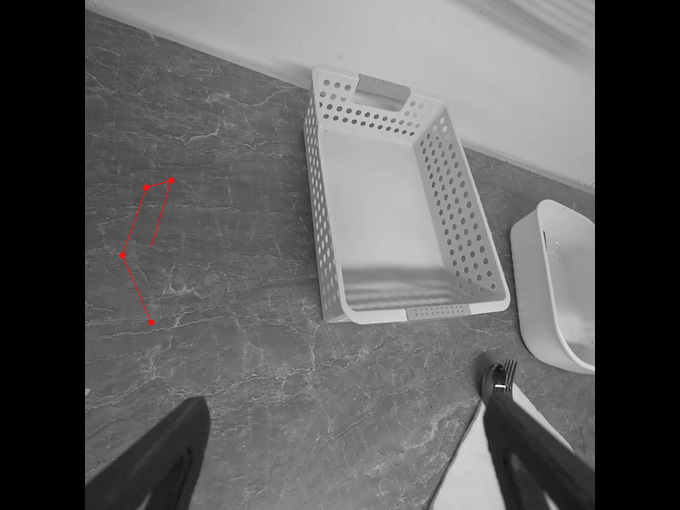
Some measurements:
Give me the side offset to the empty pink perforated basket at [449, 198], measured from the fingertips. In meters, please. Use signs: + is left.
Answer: -0.160
